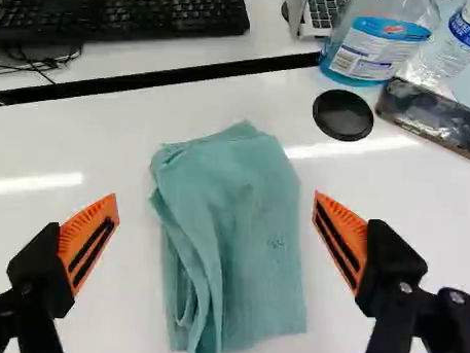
Which side of the phone needs a block so the round black disc can't slide sideways into it, left or right, from the camera's view? Answer: left
After a quarter turn to the left, which edge would the black keyboard at (119, 12) be closer to, the bottom or top? Answer: bottom
If I poke the black keyboard at (119, 12) on its left side, will it slide toward the centre of the photo? Answer: yes
If a pan meant to centre the round black disc went the wrong way, which edge of the view would the round black disc drift toward, left or right? Answer: right
